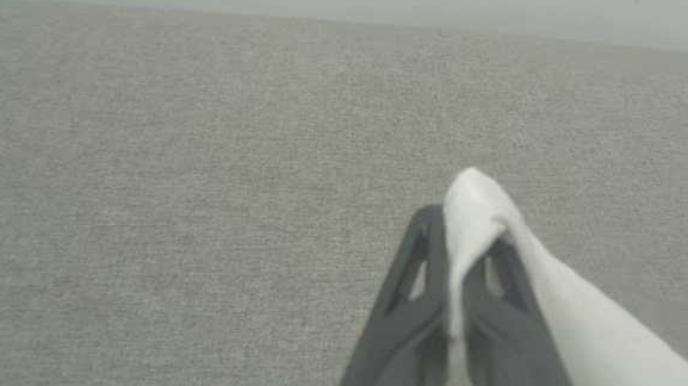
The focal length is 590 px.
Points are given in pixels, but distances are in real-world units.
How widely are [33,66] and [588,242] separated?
31.6cm

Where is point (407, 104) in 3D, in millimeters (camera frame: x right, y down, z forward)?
(36, -52, 341)

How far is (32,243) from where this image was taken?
265mm

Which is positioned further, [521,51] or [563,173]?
[521,51]

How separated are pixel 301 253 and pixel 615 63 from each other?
284mm

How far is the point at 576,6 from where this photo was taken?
0.58 m

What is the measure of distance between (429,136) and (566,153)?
77mm

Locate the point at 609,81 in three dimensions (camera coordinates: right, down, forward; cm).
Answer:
(18.1, -7.8, 37.6)

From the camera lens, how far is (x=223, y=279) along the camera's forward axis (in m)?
0.25

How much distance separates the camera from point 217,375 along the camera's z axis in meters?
0.22

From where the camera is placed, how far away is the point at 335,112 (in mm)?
333

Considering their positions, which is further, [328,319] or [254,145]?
[254,145]

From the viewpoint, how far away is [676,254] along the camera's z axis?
0.25 meters

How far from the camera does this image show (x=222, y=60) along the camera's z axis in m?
0.38

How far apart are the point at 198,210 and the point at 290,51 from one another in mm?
152

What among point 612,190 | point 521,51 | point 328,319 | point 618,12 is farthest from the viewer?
point 618,12

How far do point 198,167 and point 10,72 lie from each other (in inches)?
5.45

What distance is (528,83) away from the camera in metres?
0.36

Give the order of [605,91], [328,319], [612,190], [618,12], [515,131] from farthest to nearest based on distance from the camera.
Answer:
[618,12], [605,91], [515,131], [612,190], [328,319]

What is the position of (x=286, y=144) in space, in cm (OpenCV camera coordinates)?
(-2.8, -2.5, 31.0)

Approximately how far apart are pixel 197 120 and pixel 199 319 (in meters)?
0.12

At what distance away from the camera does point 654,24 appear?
584 millimetres

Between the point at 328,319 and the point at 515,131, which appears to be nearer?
the point at 328,319
